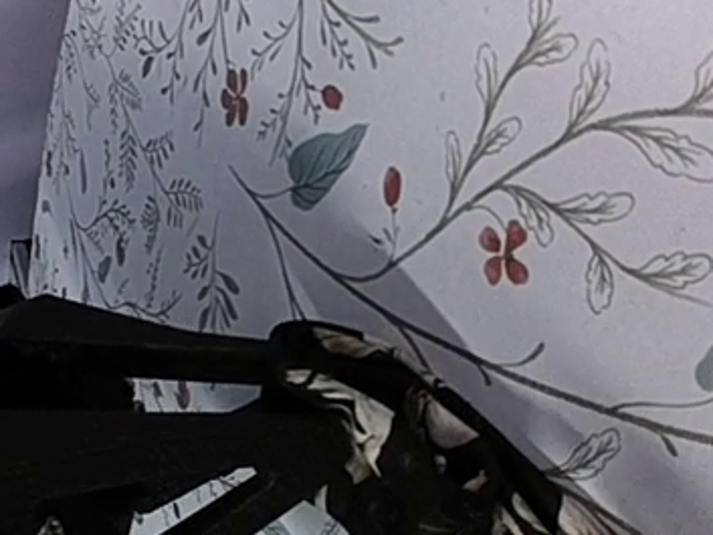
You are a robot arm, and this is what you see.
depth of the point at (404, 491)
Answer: 0.113 metres
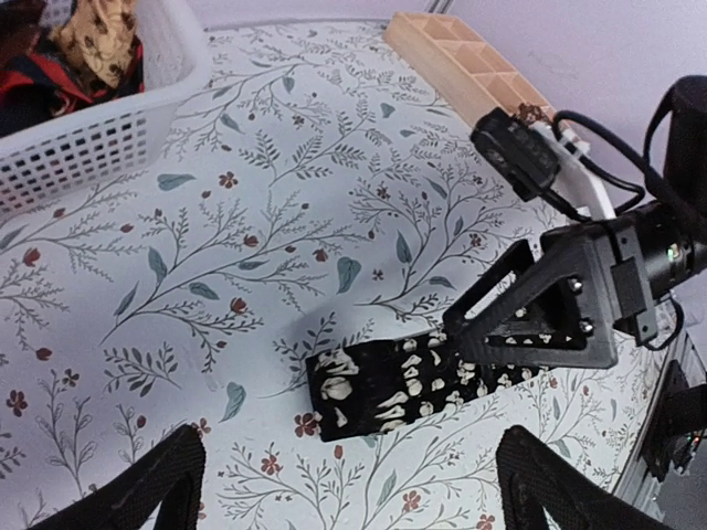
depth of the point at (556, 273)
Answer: 0.151 metres
